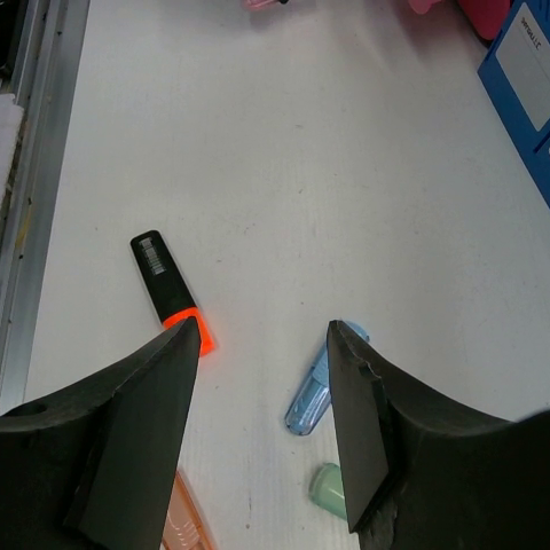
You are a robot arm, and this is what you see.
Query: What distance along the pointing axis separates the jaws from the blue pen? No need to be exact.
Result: Approximately 0.05 meters.
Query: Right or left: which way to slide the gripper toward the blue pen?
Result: Right.
